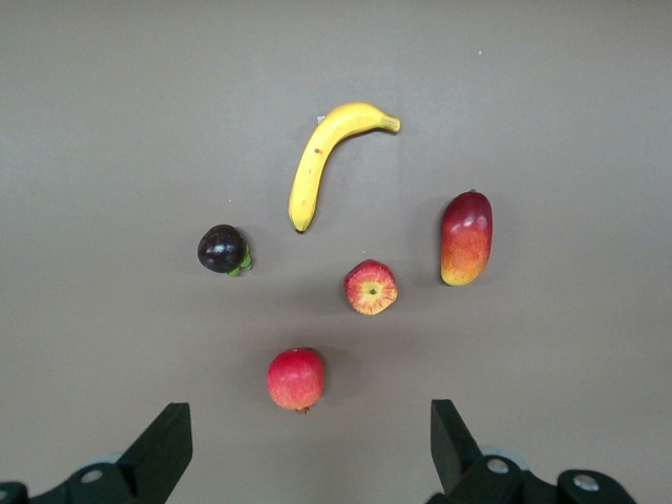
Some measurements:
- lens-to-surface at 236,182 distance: 0.544m
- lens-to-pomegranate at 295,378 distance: 0.516m
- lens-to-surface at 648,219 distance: 0.540m
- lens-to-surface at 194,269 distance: 0.563m
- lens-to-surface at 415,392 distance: 0.583m
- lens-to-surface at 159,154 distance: 0.540m
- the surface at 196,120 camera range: 0.533m
